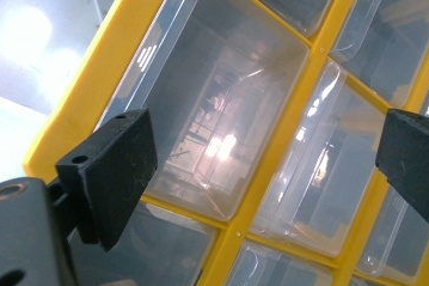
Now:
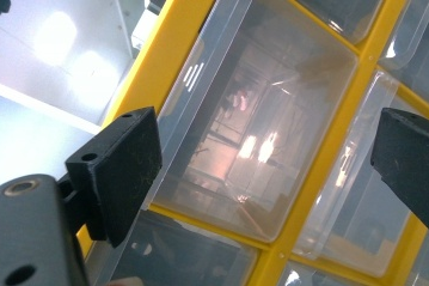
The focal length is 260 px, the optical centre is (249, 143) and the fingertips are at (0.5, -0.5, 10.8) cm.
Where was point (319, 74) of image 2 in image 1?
[279, 67]
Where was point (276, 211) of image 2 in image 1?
[234, 193]
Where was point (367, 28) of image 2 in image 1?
[318, 22]
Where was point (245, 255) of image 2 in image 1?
[204, 234]
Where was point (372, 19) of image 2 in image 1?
[323, 14]
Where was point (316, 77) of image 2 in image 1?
[276, 69]
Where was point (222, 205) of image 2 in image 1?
[190, 191]
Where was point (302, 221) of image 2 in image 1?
[258, 202]
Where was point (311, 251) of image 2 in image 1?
[265, 230]
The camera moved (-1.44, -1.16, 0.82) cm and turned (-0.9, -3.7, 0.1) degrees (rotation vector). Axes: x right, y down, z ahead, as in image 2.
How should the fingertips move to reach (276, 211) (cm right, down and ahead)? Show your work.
In image 1: (234, 193)
Lens distortion: small
With the camera's turn undone = (234, 193) rotated by (0.9, 3.7, -0.1) degrees = (251, 189)
Shift in x = 251 − 276 = -25 px
Pixels from centre = 251 − 249 = 2 px
Depth = (focal length × move right − pixels from centre × move ahead) / shift = (260 × (-1.44) − 2 × 0.82) / (-25) = (-374.4 − 1.64) / (-25) = -376.04 / (-25) = 15.0 cm
Right of the camera = (x − centre x) × depth / focal length = (276 − 249) × 15.0 / 260 = 1.6 cm
Down from the camera = (y − centre y) × depth / focal length = (211 − 143) × 15.0 / 260 = 3.9 cm
Offset = (right, down, depth) − fingertips = (1.6, 3.9, 15.0) − (0.5, -0.5, 10.8) = (1.1, 4.4, 4.2) cm
Between the fingers? no
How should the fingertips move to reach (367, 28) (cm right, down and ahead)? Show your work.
In image 1: (318, 22)
Lens distortion: small
With the camera's turn undone = (318, 22) rotated by (0.9, 3.7, -0.1) degrees = (337, 14)
Shift in x = 337 − 367 = -30 px
Pixels from centre = 337 − 249 = 88 px
Depth = (focal length × move right − pixels from centre × move ahead) / shift = (260 × (-1.44) − 88 × 0.82) / (-30) = (-374.4 − 72.16) / (-30) = -446.56 / (-30) = 14.9 cm
Right of the camera = (x − centre x) × depth / focal length = (367 − 249) × 14.9 / 260 = 6.8 cm
Down from the camera = (y − centre y) × depth / focal length = (28 − 143) × 14.9 / 260 = -6.6 cm
Offset = (right, down, depth) − fingertips = (6.8, -6.6, 14.9) − (0.5, -0.5, 10.8) = (6.3, -6.1, 4.1) cm
Between the fingers? no
